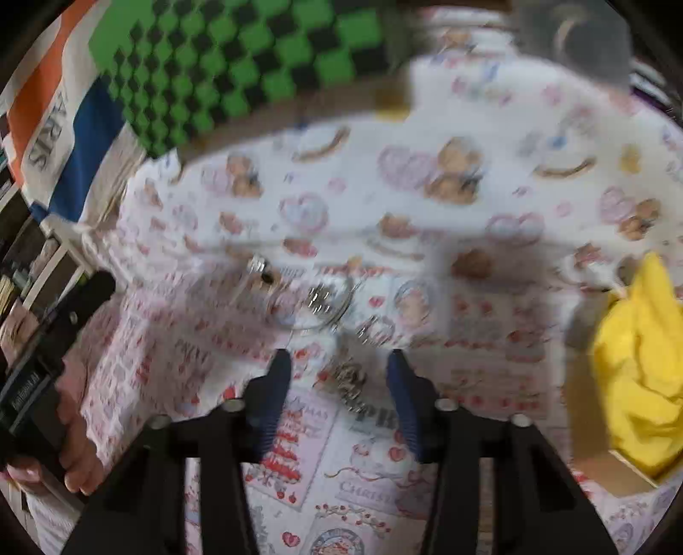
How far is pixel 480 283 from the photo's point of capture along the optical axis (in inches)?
6.36

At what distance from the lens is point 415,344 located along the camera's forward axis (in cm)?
15.3

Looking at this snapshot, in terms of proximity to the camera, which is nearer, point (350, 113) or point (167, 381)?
point (350, 113)

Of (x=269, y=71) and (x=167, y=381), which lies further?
(x=167, y=381)

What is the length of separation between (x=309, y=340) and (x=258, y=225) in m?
0.095

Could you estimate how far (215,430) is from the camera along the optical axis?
6.3cm

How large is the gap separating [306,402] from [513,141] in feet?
0.592

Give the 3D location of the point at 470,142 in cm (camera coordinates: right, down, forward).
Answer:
(6.1, -6.8, 9.7)

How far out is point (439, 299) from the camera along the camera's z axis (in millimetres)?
165

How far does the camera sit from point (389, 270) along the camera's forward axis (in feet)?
0.626

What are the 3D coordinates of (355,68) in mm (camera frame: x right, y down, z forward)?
(6, -81, 71)

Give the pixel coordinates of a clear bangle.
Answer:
[314, 305]

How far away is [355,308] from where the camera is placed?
18.3 centimetres

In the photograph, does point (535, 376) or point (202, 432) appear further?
point (535, 376)

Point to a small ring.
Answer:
(257,265)

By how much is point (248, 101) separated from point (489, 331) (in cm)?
18.1

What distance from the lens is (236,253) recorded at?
0.790 ft

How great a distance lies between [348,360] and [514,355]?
0.104 metres

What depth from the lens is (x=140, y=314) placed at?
273 millimetres
